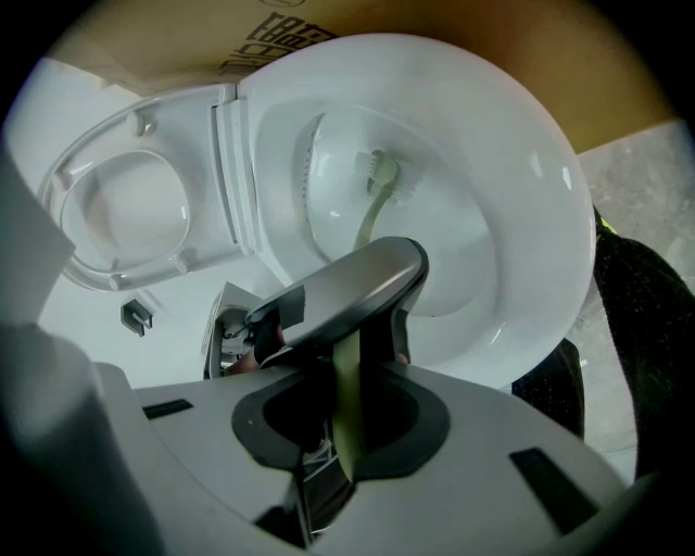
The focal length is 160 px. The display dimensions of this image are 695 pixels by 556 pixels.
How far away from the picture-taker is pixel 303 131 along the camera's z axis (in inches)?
8.87

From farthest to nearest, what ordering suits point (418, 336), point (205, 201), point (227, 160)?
1. point (205, 201)
2. point (227, 160)
3. point (418, 336)

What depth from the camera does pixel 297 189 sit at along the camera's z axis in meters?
0.334

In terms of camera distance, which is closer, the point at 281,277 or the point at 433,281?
the point at 433,281

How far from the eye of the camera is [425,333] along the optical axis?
0.184 m

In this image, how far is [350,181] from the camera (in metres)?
0.354

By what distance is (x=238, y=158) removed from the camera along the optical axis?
227 mm

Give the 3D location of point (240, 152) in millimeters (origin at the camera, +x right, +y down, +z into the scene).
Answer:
(-188, -220, 215)

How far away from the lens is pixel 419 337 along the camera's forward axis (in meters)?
0.185

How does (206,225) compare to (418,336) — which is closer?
(418,336)

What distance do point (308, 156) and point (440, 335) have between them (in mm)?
400

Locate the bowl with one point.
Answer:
(521, 218)

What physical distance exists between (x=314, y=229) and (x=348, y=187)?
0.134 m

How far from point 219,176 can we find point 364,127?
0.302 m

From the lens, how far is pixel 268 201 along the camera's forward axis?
304 millimetres

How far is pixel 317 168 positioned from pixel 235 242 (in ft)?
0.933

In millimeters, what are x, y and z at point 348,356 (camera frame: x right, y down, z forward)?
(0, 48, 93)

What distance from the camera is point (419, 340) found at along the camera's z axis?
0.590ft
